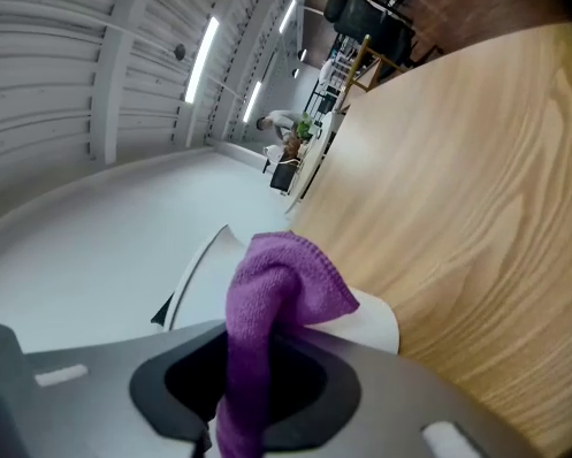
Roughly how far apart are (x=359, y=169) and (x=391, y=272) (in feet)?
1.224

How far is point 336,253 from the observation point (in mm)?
521

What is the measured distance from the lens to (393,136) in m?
0.422

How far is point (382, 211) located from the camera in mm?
393

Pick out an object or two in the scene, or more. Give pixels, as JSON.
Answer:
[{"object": "cloth", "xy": [269, 311]}]

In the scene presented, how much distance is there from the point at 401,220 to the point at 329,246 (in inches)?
10.81

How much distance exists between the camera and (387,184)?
401 mm

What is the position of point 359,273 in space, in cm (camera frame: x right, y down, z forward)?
(17.3, 10.1, 39.3)

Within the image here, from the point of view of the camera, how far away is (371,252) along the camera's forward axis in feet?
1.261

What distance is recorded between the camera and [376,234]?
38.6cm

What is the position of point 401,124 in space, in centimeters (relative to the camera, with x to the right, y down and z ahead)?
(31.2, -27.1, 39.4)

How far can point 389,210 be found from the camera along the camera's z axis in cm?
37.0

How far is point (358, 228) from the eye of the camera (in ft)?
1.516
